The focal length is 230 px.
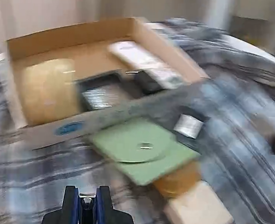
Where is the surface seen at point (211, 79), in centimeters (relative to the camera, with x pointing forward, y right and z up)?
(38.1, 12.6, 5.5)

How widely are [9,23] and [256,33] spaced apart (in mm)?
2676

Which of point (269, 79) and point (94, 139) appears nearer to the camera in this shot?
point (94, 139)

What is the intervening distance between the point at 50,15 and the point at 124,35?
1.384m

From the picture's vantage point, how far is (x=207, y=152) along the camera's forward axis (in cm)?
26.6

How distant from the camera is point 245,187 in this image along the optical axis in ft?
0.784

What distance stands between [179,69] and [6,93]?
0.823 feet

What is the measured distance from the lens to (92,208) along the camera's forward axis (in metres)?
0.105

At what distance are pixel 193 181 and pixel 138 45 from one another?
281 mm

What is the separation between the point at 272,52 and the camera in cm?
241.1

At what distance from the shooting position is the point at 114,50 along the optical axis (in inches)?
14.30

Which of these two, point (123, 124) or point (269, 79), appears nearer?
point (123, 124)

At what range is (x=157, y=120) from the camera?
29.0 cm

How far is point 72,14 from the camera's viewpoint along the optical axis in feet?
5.260

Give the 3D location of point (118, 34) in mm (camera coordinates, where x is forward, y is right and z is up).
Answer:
(403, -29, 139)

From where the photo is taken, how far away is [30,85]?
0.667 ft

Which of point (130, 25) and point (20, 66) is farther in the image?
point (130, 25)
